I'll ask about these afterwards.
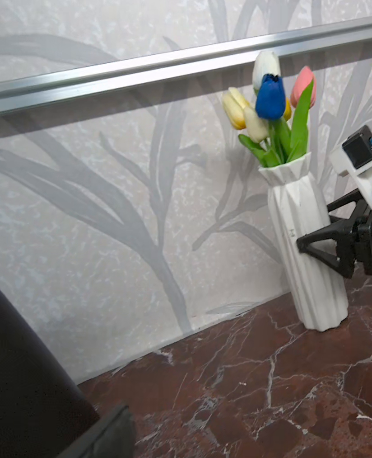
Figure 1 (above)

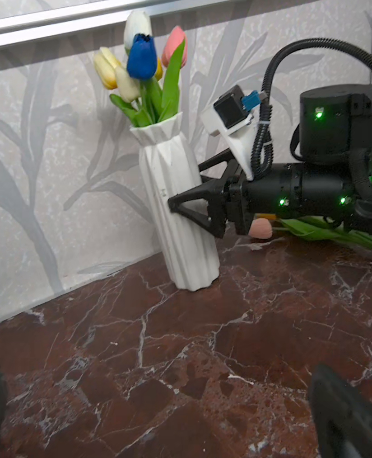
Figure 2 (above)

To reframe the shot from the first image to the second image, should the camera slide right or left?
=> Right.
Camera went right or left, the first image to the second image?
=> Right.
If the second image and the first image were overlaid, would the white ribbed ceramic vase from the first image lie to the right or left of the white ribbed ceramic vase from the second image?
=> Right.
